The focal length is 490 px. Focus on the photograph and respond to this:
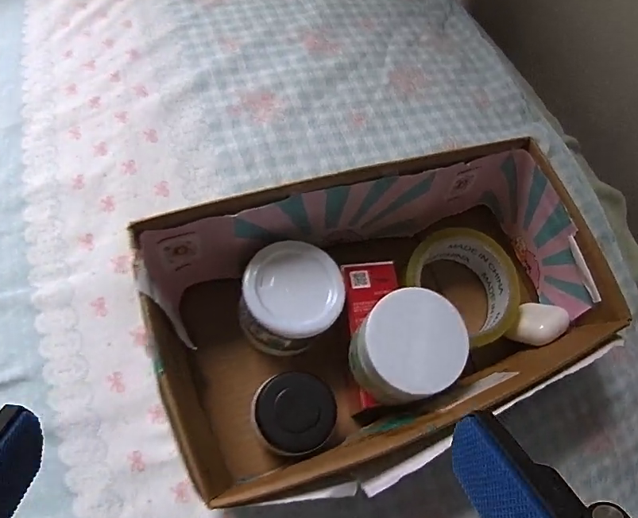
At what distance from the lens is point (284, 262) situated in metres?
0.33

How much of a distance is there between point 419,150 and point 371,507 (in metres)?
0.32

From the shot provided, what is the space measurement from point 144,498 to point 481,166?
0.35 metres

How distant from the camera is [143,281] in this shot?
0.27m

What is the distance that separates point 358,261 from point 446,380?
0.458 feet

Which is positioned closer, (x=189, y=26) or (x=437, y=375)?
(x=437, y=375)

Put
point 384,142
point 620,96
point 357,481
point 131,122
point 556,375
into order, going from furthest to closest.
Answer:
point 620,96 > point 384,142 > point 131,122 > point 556,375 > point 357,481

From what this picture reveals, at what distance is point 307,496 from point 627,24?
0.71 m

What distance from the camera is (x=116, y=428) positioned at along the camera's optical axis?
0.32 metres

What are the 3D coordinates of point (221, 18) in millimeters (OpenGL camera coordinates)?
(-106, 282, -516)

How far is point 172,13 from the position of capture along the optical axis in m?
0.51

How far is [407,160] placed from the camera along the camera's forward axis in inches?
13.10

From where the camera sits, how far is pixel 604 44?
593 mm

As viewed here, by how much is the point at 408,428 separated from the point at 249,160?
10.70 inches

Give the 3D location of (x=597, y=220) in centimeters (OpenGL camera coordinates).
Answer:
(29.5, 4.1, -45.6)

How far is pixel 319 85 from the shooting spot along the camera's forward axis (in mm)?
484

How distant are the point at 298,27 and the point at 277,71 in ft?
0.28

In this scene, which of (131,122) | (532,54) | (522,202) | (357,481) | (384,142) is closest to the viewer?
(357,481)

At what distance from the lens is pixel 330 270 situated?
0.34 metres

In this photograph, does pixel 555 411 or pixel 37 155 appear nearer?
pixel 555 411

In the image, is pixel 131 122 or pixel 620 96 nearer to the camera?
pixel 131 122

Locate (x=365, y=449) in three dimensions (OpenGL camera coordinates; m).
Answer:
(0.028, -0.104, -0.257)

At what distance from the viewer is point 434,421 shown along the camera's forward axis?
0.864ft
